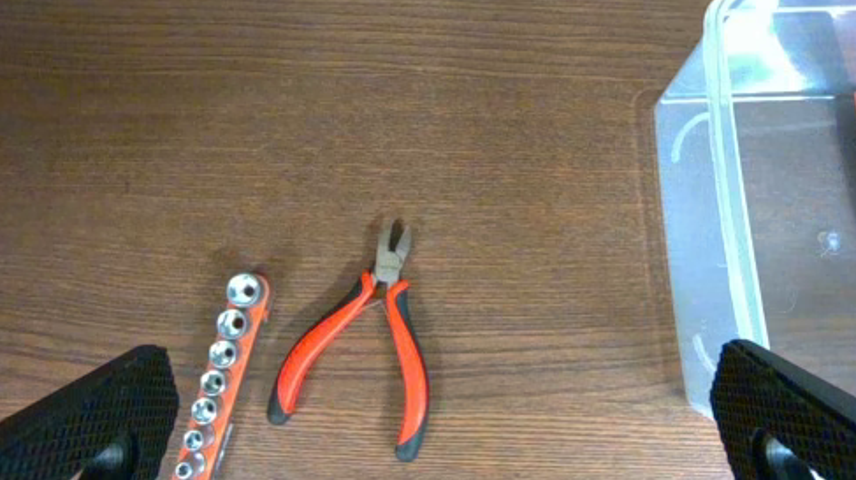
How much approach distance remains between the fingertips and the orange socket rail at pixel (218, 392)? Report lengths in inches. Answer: 4.7 in
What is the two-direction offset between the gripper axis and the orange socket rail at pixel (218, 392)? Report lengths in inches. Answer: left: 4.2 in, then down: 5.3 in
